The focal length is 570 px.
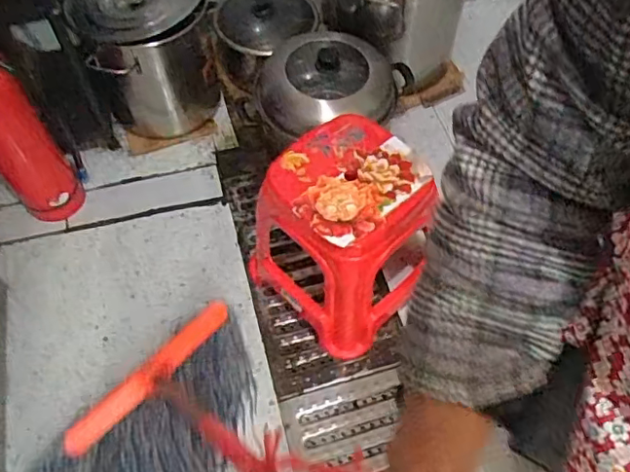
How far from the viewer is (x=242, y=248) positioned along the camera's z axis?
45.31 inches

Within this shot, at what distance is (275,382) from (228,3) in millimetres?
703

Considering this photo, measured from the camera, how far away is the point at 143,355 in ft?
3.52

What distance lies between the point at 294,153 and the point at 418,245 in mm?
297

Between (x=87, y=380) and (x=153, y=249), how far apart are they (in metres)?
0.27

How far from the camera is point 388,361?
1066mm

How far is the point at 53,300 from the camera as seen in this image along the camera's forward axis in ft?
3.56

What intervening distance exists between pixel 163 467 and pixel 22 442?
249 mm

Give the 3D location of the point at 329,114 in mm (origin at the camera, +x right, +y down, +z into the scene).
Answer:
(28, -230, 1077)

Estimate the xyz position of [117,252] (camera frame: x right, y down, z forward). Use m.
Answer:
(-0.384, 0.032, 1.136)

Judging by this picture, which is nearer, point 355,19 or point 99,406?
point 99,406

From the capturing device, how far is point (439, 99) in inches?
49.67

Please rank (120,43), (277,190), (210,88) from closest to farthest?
(277,190)
(120,43)
(210,88)

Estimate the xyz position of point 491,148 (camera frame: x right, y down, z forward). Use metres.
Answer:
(0.094, -0.047, 0.298)

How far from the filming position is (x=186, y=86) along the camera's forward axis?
1175 millimetres

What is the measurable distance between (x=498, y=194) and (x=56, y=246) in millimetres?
1027

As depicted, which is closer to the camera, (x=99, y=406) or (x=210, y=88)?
(x=99, y=406)

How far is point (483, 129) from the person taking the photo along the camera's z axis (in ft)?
0.97

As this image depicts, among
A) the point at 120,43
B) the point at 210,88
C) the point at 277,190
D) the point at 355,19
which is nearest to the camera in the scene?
the point at 277,190

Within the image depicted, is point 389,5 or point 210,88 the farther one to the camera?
point 210,88

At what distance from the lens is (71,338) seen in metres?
1.07

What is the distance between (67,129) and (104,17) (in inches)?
10.14

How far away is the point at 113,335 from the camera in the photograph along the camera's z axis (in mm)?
1075
